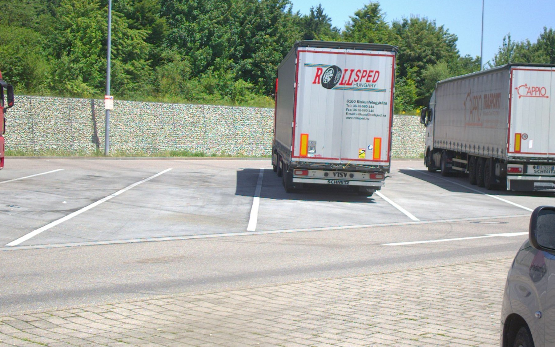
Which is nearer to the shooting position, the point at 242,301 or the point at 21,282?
the point at 242,301

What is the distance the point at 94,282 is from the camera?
11.3m

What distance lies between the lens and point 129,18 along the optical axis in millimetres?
52556

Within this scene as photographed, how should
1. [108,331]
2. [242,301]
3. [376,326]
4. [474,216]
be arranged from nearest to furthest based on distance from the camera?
[108,331] < [376,326] < [242,301] < [474,216]

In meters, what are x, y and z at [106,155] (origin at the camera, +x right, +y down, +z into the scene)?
(-7.57, -0.81, 46.60)

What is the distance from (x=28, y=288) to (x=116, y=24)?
41.8 metres

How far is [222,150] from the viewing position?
2095 inches

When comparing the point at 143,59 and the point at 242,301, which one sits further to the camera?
the point at 143,59

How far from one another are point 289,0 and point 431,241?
45985mm

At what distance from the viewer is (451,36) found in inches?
2853

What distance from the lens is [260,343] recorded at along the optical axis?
7581mm

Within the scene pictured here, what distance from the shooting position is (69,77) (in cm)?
5010

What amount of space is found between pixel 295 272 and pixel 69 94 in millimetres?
38056

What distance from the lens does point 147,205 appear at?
23191 mm

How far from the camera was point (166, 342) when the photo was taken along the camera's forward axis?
7.45m

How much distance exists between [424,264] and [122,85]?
132ft

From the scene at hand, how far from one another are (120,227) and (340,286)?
29.0 feet

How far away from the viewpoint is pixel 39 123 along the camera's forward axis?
151ft

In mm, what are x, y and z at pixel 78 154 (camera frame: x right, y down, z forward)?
(-8670, -817, 45999)

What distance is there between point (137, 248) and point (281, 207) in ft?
29.5

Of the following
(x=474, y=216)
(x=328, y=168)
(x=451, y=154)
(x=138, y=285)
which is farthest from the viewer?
(x=451, y=154)

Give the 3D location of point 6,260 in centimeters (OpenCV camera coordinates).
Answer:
(-349, 112, 1360)

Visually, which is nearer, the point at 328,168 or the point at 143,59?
the point at 328,168
